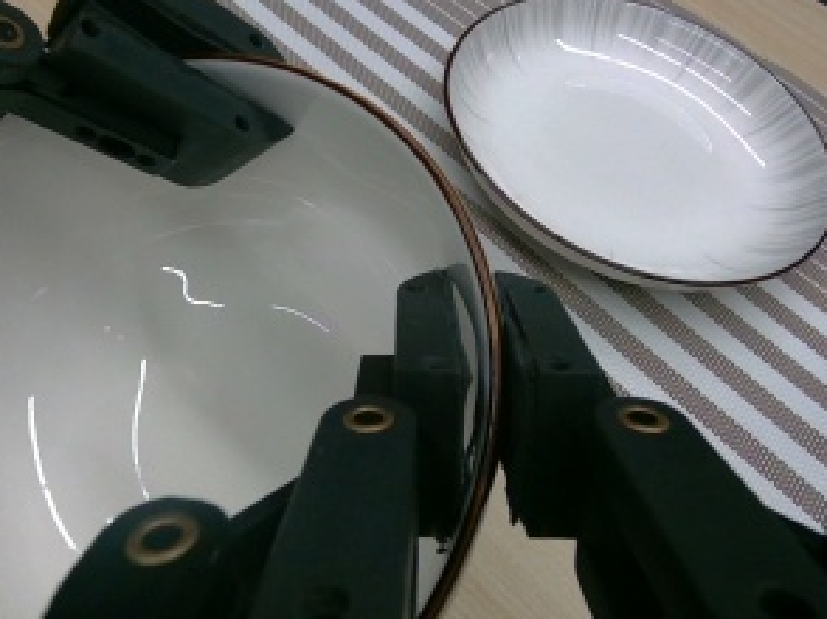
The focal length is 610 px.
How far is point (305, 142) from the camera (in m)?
0.103
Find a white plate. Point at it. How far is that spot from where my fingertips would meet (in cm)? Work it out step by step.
Where the fingertips would meet: at (466, 316), depth ≈ 11.2 cm
White plate: at (639, 142), depth ≈ 30.2 cm
Ahead = object depth − fingertip depth = 30.2 − 11.2 = 19.0 cm
Right of the fingertips ≈ 10.1 cm
Down from the fingertips ≈ -7.5 cm
Distance = √(ahead² + right² + down²) = √(19.0² + 10.1² + (-7.5)²) = 22.8 cm
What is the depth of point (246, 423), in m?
0.145
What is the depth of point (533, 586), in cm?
19.3
